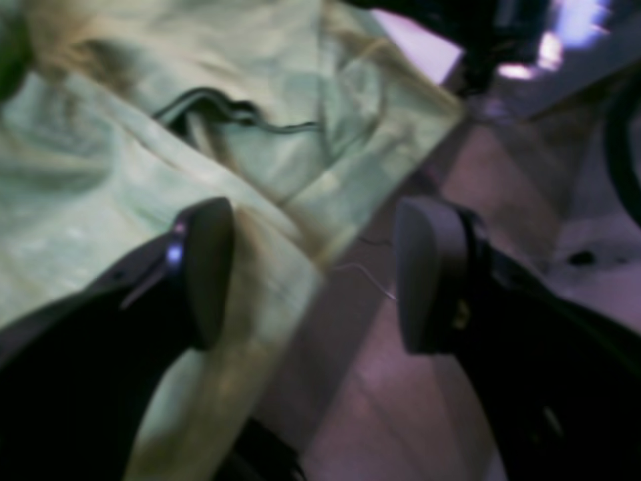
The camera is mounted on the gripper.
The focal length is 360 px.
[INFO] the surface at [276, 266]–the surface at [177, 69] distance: 3 inches
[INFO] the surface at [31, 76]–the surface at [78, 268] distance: 3 inches
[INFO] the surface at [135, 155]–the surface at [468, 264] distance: 4 inches
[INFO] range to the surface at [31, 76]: 5 inches
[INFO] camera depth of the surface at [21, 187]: 5 inches
